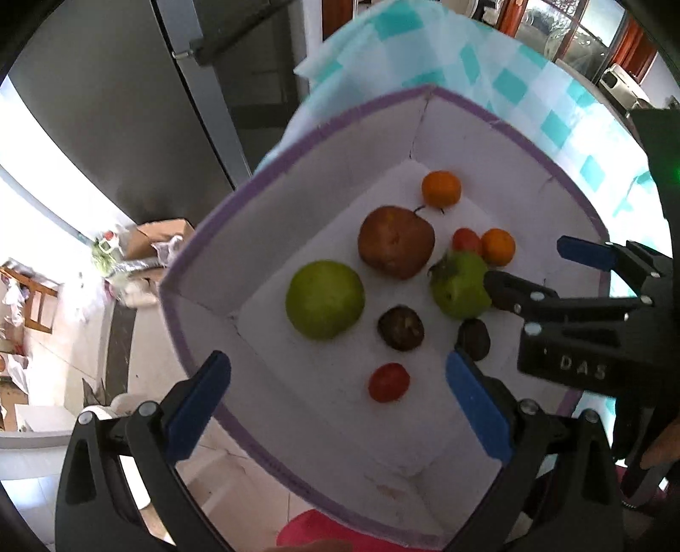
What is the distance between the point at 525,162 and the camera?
19.0cm

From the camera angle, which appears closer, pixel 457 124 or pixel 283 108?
pixel 457 124

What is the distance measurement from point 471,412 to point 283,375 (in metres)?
0.162

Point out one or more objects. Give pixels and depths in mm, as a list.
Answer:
- brown apple (395, 242): 188 mm

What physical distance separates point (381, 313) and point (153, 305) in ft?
3.733

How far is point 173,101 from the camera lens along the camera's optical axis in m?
0.332

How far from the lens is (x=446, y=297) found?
0.192m

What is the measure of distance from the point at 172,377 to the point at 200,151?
0.876 metres

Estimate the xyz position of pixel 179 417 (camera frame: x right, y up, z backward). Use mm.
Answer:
(-49, -41, -62)

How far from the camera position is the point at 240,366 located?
16.4 cm

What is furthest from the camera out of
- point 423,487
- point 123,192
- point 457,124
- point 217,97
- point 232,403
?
point 123,192

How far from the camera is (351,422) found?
197 millimetres

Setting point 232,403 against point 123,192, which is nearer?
point 232,403

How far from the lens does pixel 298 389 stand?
203 mm

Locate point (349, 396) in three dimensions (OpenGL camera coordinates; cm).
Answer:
(0.9, -9.3, -20.3)

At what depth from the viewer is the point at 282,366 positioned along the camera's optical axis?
0.208 m

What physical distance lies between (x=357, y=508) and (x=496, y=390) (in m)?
0.105

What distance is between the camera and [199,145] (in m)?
0.456
